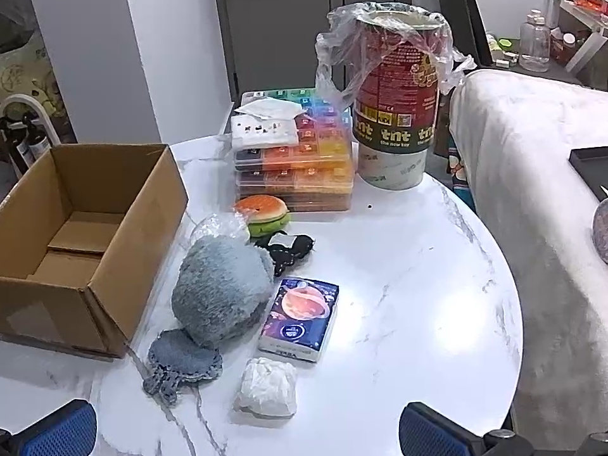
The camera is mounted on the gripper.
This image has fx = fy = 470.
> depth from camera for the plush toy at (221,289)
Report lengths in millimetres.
Looks like 367 millimetres.
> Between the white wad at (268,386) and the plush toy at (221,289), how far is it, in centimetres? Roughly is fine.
roughly 8 centimetres
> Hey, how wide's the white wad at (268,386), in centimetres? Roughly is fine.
I'd put it at 4 centimetres.
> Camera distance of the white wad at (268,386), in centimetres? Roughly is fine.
Around 35 centimetres.
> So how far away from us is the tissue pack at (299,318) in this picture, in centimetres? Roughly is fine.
It's roughly 40 centimetres from the lens.
